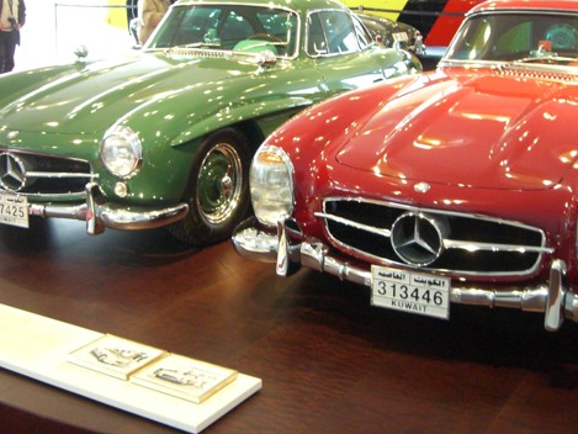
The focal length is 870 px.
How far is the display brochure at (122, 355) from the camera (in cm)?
320.6
